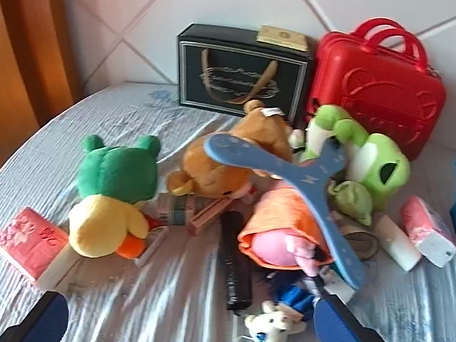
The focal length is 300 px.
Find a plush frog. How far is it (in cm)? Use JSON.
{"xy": [115, 178], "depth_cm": 38.1}
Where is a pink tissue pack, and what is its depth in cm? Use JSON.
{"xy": [32, 243], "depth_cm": 38.4}
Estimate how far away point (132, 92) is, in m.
0.73
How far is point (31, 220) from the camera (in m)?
0.41
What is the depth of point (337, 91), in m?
0.47
